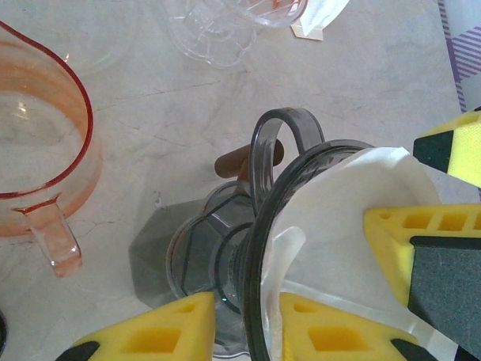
Q1. Always grabbing the rightmost remaining item in view, which of the dark grey dripper located at (264, 229) or the white coffee filter located at (365, 198) gets picked second?
A1. The dark grey dripper.

Q2. Moving from the dark grey dripper located at (264, 229) to the white coffee filter located at (365, 198), does the horizontal pixel coordinate increase?
A2. Yes.

